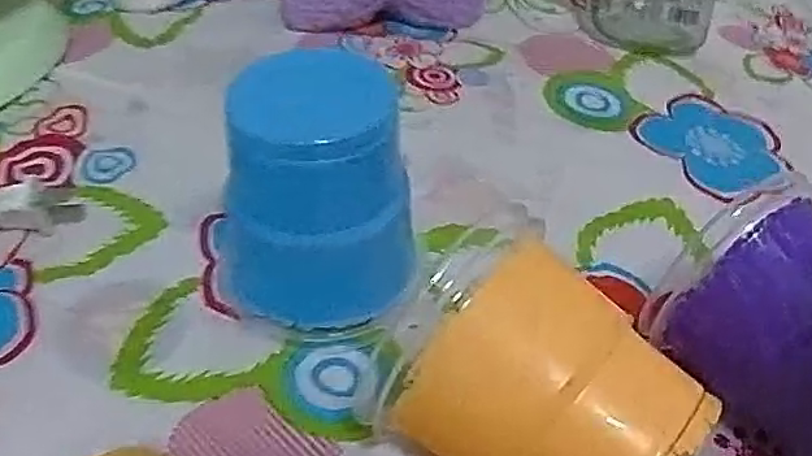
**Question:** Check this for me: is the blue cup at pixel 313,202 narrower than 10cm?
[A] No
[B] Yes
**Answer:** B

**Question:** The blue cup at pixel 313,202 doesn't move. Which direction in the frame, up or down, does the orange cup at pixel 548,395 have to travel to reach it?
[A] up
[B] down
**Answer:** A

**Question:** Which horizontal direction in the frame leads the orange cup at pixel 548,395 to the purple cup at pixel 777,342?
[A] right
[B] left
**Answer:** A

